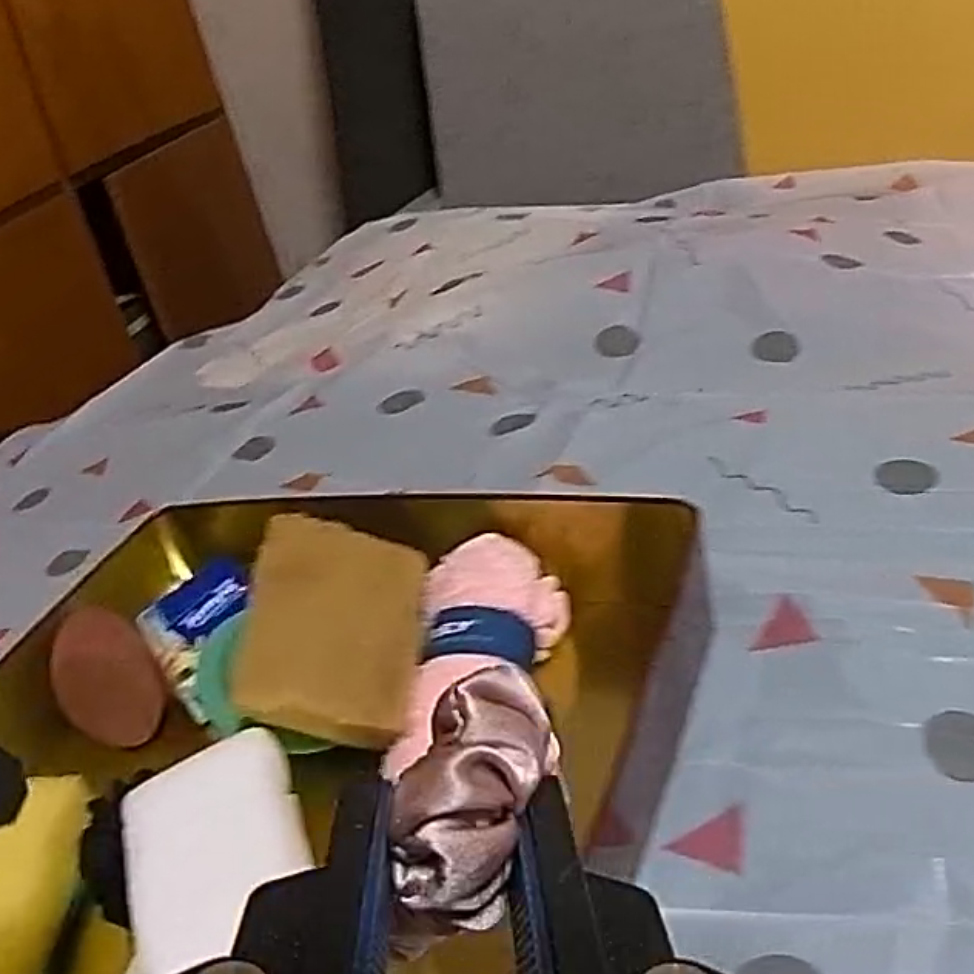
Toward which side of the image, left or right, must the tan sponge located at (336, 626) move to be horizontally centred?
right
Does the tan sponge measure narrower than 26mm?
no
